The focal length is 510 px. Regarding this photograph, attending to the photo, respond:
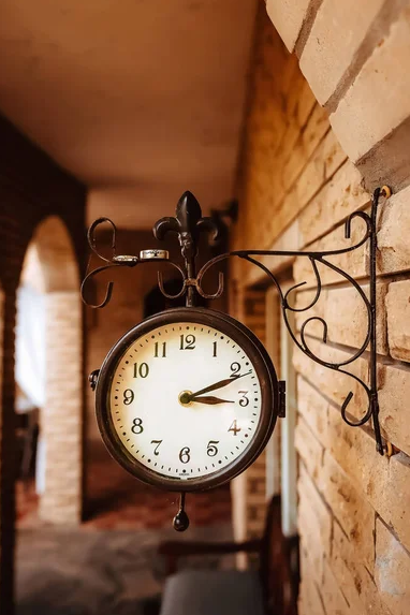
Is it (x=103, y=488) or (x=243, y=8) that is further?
(x=103, y=488)

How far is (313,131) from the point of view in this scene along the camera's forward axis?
1257 millimetres

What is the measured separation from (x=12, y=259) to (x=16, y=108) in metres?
0.99

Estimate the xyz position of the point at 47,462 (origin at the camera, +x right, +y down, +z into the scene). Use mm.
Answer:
(-1613, 1586, 5246)

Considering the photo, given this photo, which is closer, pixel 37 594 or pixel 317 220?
pixel 317 220

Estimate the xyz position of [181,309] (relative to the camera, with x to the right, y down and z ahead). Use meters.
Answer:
(-0.04, 0.00, 0.89)

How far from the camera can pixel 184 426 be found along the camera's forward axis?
92 centimetres

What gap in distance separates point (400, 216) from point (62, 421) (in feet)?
16.6

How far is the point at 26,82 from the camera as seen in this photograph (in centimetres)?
289

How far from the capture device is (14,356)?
362 cm

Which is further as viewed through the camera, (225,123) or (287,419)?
(225,123)

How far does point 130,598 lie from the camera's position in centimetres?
380

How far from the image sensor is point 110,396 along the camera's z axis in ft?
2.96

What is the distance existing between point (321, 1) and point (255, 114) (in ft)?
6.45

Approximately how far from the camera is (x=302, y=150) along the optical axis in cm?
142

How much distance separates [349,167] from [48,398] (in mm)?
4895

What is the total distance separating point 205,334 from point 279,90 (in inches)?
46.6

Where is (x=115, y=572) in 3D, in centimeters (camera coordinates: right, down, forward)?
(-74, 220, 423)

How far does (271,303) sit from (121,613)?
2.43 m

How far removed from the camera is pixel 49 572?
4221mm

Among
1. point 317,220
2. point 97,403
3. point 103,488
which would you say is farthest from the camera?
point 103,488

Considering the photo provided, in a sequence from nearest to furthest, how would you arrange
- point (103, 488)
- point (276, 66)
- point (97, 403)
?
point (97, 403), point (276, 66), point (103, 488)

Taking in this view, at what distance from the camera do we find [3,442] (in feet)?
10.9
